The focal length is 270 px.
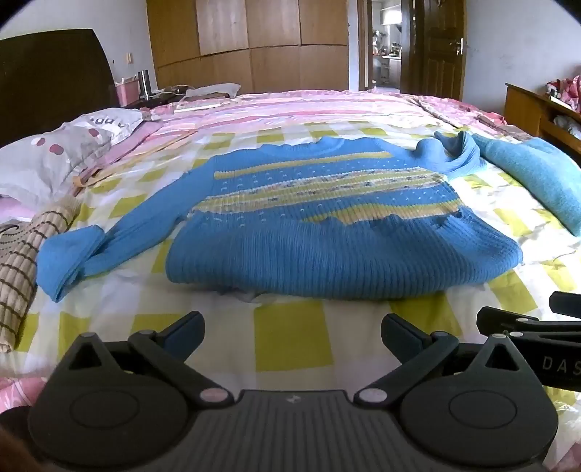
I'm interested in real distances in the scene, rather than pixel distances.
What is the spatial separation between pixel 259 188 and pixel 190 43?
7.366 feet

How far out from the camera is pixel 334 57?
6.151 feet

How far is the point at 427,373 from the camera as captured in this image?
6.5 centimetres

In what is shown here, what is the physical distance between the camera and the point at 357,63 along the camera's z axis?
2104 mm

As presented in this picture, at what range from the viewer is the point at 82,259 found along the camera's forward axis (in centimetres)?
22.7

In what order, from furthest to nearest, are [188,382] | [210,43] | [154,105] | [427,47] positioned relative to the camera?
[427,47], [210,43], [154,105], [188,382]

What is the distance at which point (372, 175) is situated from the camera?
1.204ft

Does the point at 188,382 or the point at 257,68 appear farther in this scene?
the point at 257,68

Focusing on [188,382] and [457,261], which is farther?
[457,261]

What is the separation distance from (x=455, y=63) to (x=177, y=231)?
9.375 ft

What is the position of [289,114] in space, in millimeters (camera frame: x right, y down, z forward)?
(-8, -411, 743)

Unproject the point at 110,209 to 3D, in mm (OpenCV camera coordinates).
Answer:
(-282, -65, 349)

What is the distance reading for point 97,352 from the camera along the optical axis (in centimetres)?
6.7

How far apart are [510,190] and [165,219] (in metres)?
0.535

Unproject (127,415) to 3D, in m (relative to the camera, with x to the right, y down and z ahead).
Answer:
(-0.038, 0.038, 0.046)

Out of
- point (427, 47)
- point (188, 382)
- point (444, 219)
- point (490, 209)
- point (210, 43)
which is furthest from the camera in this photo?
point (427, 47)

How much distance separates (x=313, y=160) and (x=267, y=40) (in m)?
2.074

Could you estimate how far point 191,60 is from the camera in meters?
1.745

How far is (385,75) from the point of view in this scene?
468.5 cm

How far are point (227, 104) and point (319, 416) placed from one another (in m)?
1.211

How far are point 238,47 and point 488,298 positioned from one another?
2.393m

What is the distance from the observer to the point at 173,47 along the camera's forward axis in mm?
1637

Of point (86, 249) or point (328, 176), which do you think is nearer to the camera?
point (86, 249)
